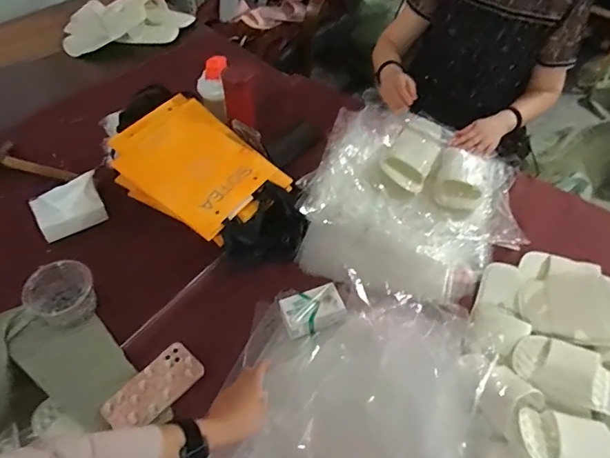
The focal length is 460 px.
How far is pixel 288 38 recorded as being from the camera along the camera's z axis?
1.75 m

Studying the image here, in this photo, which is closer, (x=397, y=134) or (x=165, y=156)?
(x=165, y=156)

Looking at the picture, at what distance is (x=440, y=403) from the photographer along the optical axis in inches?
27.66

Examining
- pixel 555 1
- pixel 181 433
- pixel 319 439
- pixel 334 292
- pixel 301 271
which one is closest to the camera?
pixel 181 433

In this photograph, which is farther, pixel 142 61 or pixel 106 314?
pixel 142 61

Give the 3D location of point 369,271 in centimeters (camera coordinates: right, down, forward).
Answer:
(12.6, 8.3, 89.2)

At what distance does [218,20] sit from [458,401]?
173.2cm

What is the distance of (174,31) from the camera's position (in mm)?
1347

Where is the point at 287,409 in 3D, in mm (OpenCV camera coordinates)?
(-28, 286, 723)

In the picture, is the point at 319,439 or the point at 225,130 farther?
the point at 225,130

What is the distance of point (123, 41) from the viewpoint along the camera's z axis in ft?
4.36

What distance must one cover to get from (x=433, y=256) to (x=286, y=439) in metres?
0.43

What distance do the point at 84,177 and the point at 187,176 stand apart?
0.20 m

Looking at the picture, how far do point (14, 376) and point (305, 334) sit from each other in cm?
55.5

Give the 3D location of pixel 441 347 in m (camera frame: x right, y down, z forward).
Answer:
(0.220, 0.190, 0.733)

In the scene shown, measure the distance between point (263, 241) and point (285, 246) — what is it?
4.6 centimetres

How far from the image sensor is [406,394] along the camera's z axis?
0.72 meters

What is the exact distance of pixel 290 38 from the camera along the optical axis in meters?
1.75

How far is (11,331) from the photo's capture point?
777mm

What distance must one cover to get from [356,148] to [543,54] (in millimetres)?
551

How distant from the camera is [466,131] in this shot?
3.614 ft

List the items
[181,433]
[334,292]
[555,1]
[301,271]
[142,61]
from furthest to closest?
[142,61]
[555,1]
[301,271]
[334,292]
[181,433]

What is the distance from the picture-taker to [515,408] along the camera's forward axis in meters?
0.68
